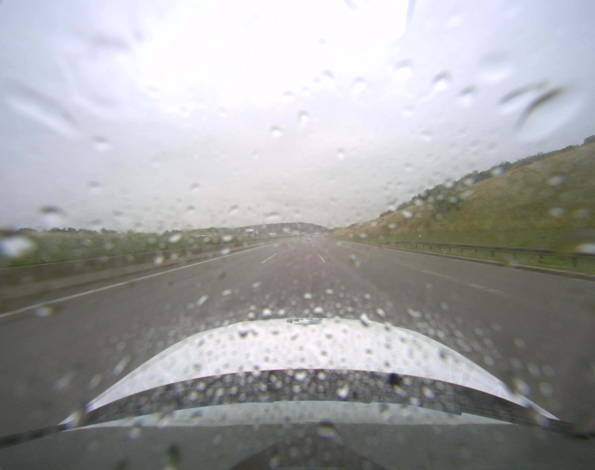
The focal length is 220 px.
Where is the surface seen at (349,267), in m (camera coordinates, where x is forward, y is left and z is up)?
(10.16, -2.18, -1.54)

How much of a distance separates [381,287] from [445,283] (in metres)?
2.17

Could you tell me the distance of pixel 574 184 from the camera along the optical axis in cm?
1566

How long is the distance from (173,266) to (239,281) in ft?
20.6

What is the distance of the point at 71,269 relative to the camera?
7.20 m

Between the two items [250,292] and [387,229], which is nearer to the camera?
[250,292]

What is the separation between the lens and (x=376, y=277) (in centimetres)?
780

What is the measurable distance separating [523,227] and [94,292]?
23392 millimetres

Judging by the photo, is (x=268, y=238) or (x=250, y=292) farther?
(x=268, y=238)

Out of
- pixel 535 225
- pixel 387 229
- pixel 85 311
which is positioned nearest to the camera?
pixel 85 311

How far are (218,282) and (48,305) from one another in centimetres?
382

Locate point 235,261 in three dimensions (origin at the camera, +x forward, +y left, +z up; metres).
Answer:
(13.34, 3.96, -1.67)

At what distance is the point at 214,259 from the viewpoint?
1493 cm

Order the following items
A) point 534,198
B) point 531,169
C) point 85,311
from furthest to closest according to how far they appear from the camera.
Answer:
point 531,169, point 534,198, point 85,311

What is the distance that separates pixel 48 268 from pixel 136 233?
44.0 metres

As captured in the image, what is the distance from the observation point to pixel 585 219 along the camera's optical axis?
485 inches

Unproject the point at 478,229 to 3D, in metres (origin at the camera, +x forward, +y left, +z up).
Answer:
(19.66, -15.57, 0.39)

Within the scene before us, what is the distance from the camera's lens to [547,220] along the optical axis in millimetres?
14473

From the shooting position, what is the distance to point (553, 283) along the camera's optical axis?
21.7 ft

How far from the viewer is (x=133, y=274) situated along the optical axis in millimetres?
9199

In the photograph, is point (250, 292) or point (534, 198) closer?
point (250, 292)

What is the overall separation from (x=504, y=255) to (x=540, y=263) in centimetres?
278

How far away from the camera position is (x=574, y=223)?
12674 millimetres
